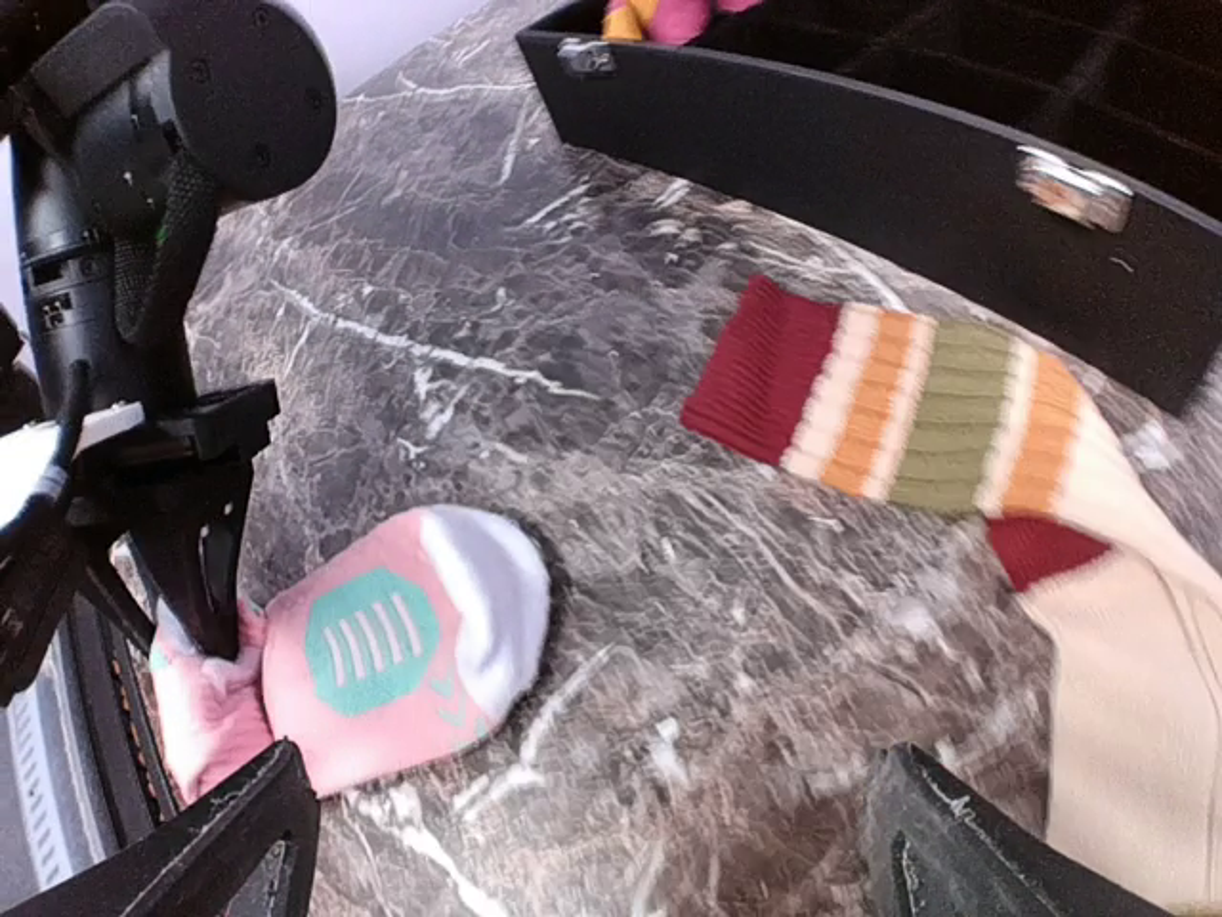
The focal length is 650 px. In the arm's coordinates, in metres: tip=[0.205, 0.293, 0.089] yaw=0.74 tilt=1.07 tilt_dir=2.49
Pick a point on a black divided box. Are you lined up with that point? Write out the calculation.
Black divided box: pixel (1020, 151)
Where the gripper would land if lowered vertically: (690, 814)
Error right in the image ≈ 0.131 m
Error up in the image ≈ 0.149 m
Image right, in the arm's axes = (cos(yaw), sin(yaw)) = (cos(0.74), sin(0.74)) = (0.738, 0.674)
Image up, in the arm's axes = (-sin(yaw), cos(yaw)) = (-0.674, 0.738)
Move = error right * image right + error up * image up = 0.131 * (0.738, 0.674) + 0.149 * (-0.674, 0.738) = (-0.004, 0.198) m
Target = tip + move = (0.205, 0.293) + (-0.004, 0.198) = (0.201, 0.491) m
Length of the move = sqrt((-0.004)^2 + 0.198^2) = 0.198 m
Lined up (within 0.02 m)? 0.198 >= 0.02, so no
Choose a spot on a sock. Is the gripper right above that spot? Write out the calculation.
Sock: pixel (405, 648)
Where the gripper would land if lowered vertically: (690, 814)
Error right in the image ≈ -0.082 m
Error up in the image ≈ 0.050 m
Image right, in the arm's axes = (cos(yaw), sin(yaw)) = (cos(0.74), sin(0.74)) = (0.738, 0.674)
Image up, in the arm's axes = (-sin(yaw), cos(yaw)) = (-0.674, 0.738)
Move = error right * image right + error up * image up = -0.082 * (0.738, 0.674) + 0.050 * (-0.674, 0.738) = (-0.094, -0.018) m
Target = tip + move = (0.205, 0.293) + (-0.094, -0.018) = (0.111, 0.275) m
Length of the move = sqrt((-0.094)^2 + (-0.018)^2) = 0.096 m
Lined up (within 0.02 m)? 0.096 >= 0.02, so no
